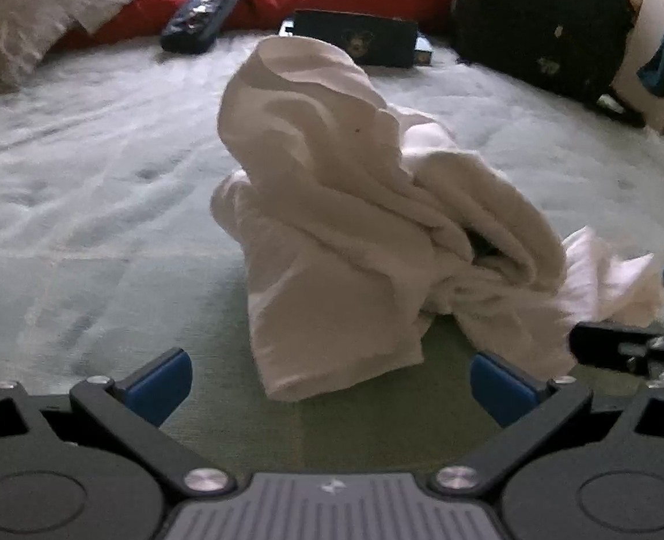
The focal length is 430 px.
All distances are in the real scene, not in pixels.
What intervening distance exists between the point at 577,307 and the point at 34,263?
1.179ft

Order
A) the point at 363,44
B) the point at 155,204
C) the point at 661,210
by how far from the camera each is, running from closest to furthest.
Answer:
the point at 155,204, the point at 661,210, the point at 363,44

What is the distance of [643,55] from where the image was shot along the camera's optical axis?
1370 millimetres

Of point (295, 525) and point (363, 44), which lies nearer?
point (295, 525)

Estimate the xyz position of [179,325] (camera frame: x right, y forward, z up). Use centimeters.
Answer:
(-8.5, 22.8, -3.1)

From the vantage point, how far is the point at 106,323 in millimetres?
222

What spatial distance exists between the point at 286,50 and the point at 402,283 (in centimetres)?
13.6

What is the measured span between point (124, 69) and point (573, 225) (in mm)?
638

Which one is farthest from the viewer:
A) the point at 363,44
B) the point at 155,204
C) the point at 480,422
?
the point at 363,44

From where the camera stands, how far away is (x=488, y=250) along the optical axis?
0.747ft

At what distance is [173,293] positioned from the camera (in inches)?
9.62

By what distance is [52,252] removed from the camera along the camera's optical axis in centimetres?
25.4

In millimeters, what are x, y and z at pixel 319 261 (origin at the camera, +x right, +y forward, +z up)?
(-6, 196, 4)

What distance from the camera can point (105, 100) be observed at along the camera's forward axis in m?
0.46

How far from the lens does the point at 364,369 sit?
0.640 feet

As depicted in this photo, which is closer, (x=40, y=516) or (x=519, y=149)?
(x=40, y=516)

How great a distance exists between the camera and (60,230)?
0.27 m

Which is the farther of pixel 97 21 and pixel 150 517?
pixel 97 21

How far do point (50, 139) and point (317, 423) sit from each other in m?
0.41

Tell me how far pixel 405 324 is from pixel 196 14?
70.7 cm

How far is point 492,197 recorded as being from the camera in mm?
207

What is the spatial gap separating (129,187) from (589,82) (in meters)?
0.77

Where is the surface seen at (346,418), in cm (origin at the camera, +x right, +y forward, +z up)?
(0.7, 20.2, -7.3)
